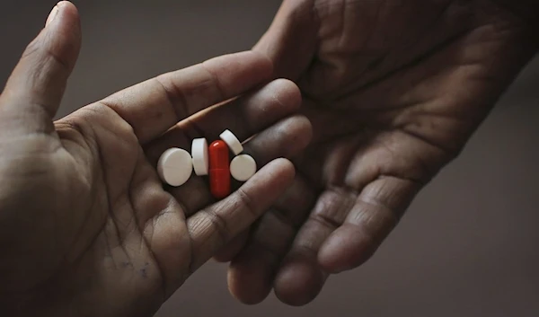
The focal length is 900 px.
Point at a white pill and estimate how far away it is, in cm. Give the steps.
Pixel: (175, 166)
Edge pixels: (172, 185), (178, 148)
Apparent size = sqrt((178 - 172)**2 + (185 - 148)**2) = 37 px
Real size ~ 1.3 cm
Distance = focal length * real size / apparent size = 900 * 1.3 / 37 = 31.6 cm
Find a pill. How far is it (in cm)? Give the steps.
Pixel: (219, 170)
Edge pixels: (218, 140), (219, 198)
Apparent size = sqrt((219 - 218)**2 + (198 - 140)**2) = 58 px
Real size ~ 2.0 cm
Distance = focal length * real size / apparent size = 900 * 2.0 / 58 = 31.0 cm
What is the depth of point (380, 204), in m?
0.317
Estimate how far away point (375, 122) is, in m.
0.346
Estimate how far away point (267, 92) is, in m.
0.323
